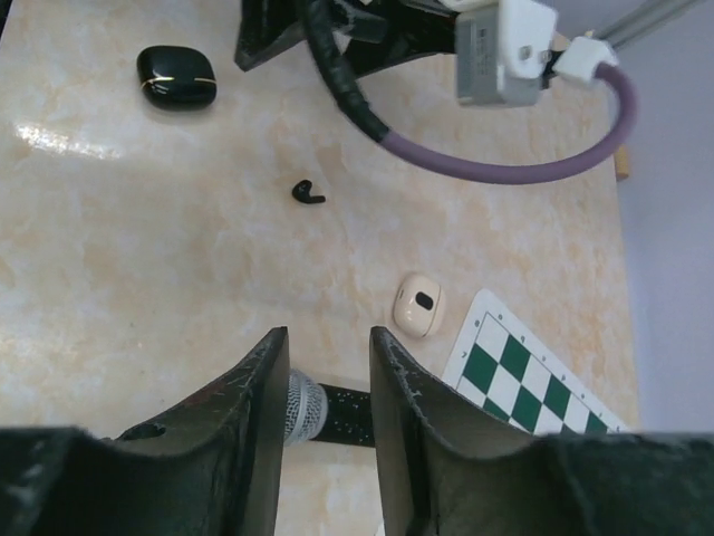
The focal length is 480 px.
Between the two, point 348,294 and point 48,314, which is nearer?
point 48,314

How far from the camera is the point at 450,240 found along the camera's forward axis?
479 millimetres

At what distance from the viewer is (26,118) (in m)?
0.29

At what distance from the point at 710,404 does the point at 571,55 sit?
1.732 ft

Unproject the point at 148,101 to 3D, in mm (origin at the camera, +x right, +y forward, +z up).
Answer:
(-149, 339, 119)

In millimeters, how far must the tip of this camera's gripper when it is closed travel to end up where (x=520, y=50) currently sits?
158

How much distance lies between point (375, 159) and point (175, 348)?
24.4 centimetres

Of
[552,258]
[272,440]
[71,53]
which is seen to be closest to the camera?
[272,440]

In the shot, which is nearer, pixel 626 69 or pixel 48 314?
pixel 48 314

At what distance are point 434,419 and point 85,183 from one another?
30.5 cm

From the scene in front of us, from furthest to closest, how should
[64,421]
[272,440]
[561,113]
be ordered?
[561,113] → [64,421] → [272,440]

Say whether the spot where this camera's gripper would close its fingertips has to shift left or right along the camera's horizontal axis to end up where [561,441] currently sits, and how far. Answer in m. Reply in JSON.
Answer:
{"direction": "right", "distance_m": 0.023}

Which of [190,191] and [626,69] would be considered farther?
[626,69]

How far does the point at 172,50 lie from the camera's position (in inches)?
13.14

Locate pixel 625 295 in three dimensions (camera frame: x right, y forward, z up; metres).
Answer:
(0.353, 0.641, -0.036)

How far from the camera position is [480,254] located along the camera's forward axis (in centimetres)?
50.0

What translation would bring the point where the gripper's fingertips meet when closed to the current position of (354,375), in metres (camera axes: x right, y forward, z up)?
(0.006, 0.238, -0.065)

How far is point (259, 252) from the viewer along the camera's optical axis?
363mm

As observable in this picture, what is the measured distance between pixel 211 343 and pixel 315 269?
102mm

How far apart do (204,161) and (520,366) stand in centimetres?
36.2

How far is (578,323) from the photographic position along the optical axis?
0.57 metres

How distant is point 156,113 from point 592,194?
55.3 centimetres

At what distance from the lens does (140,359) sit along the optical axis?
30.2 centimetres

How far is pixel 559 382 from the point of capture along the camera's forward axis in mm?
527

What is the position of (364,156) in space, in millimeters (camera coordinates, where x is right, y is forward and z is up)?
(6, 441, 101)

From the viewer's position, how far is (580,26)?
75.8 centimetres

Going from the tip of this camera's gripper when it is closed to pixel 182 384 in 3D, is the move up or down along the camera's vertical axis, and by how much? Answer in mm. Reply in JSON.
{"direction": "down", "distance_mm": 55}
